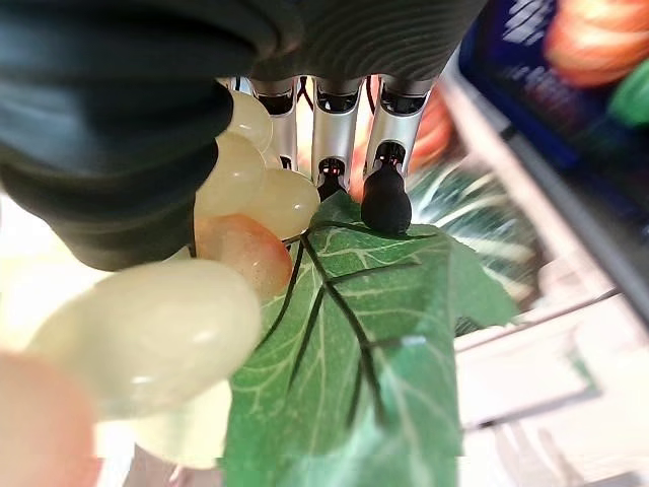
When you look at this picture and think about how far things are from the camera, which would you say is nearer, the spot at pixel (373, 183) or the spot at pixel (630, 114)? -> The spot at pixel (373, 183)
When you look at this picture and think about how far things are from the camera, which would you say is nearer, the spot at pixel (454, 241) or the spot at pixel (472, 263)? -> The spot at pixel (454, 241)
When you look at this picture and think about how far things are from the camera, which would you say is nearer, the spot at pixel (93, 237) or the spot at pixel (442, 289)? -> The spot at pixel (93, 237)
